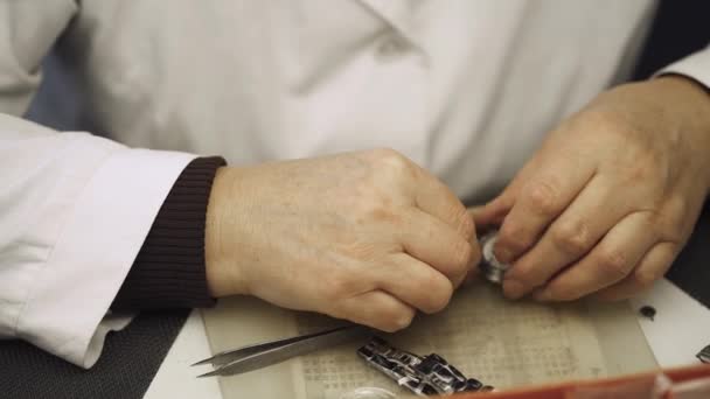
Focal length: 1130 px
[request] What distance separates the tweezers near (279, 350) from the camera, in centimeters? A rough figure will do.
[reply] 45 cm
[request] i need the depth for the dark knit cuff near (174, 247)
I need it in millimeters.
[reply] 455 mm
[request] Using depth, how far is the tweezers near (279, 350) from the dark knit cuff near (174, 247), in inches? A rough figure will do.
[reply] 2 in
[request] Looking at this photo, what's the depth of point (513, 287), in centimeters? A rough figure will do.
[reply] 47 cm
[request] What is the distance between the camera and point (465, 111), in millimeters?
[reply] 511 mm
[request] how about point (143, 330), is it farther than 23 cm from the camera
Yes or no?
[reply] Yes
